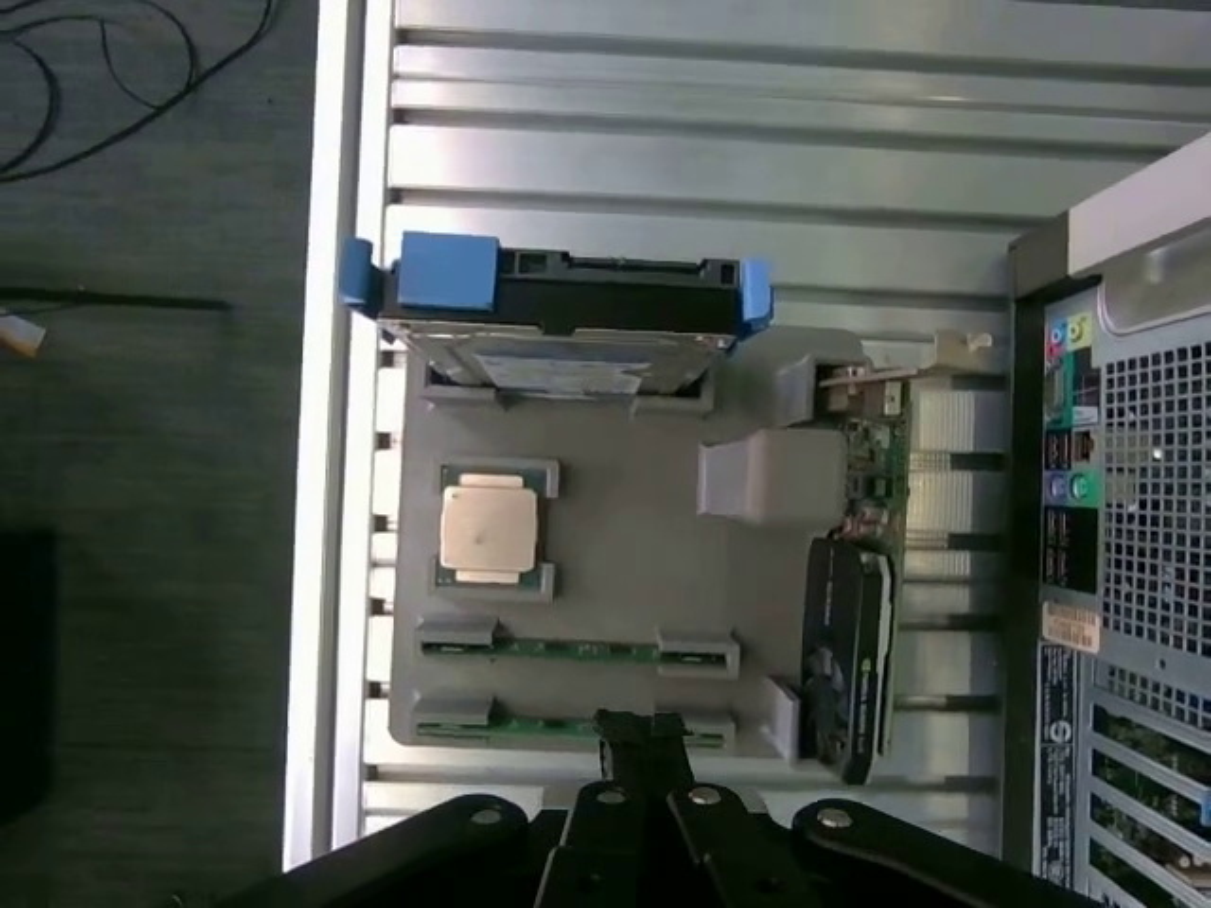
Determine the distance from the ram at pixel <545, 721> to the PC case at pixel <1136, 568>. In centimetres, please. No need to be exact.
25 cm
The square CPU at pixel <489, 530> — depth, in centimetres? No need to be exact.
34 cm
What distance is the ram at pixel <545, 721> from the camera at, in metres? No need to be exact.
0.34 m
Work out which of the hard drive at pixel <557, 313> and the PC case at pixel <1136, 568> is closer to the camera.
the hard drive
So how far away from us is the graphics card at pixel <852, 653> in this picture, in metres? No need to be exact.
0.28 m
